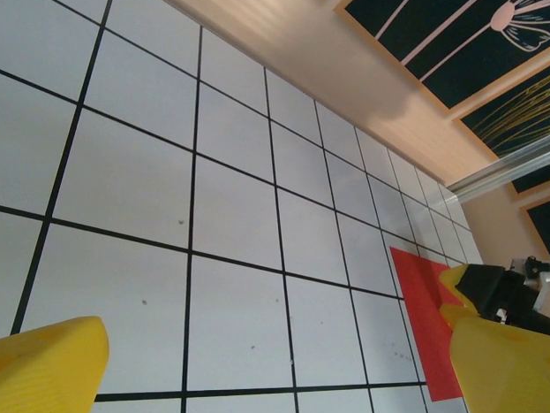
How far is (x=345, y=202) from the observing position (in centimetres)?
46.8

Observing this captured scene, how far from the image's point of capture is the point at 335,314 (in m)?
0.355

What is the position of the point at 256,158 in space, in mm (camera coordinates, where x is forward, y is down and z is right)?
(381, -52, -20)

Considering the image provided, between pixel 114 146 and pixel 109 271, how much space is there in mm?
101

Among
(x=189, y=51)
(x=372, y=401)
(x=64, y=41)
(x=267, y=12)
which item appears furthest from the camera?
(x=267, y=12)

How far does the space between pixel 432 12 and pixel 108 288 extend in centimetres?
52.8

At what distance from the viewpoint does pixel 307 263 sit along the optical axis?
0.362 m

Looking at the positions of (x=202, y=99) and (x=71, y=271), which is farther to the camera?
(x=202, y=99)

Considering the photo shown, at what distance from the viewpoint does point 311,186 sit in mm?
430

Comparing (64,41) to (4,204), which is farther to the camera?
(64,41)

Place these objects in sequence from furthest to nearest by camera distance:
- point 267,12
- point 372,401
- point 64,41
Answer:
point 267,12, point 372,401, point 64,41

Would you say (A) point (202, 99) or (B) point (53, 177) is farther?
(A) point (202, 99)

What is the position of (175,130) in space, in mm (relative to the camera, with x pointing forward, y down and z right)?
(320, -70, -92)

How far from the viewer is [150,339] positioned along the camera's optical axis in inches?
8.84

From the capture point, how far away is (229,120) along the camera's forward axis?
0.379m

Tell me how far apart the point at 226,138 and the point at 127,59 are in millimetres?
115

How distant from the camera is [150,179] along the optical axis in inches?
10.99

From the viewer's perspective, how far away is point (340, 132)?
0.554 meters

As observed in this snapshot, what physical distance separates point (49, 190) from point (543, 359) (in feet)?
0.838

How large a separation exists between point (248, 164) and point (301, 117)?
0.524ft

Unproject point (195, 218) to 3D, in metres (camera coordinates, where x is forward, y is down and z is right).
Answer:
(0.292, 0.010, -0.066)

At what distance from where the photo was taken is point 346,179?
49.9cm

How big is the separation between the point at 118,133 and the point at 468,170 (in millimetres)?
800
